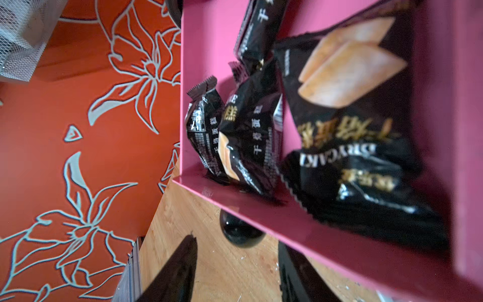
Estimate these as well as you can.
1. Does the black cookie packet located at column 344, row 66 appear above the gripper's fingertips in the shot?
yes
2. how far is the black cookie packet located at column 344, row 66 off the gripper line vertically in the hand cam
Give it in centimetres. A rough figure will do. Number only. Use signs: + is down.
-9
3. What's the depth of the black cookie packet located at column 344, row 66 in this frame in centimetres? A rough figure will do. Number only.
5
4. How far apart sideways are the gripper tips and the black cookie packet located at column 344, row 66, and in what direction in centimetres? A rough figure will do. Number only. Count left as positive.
-3
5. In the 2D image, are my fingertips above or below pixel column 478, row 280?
above
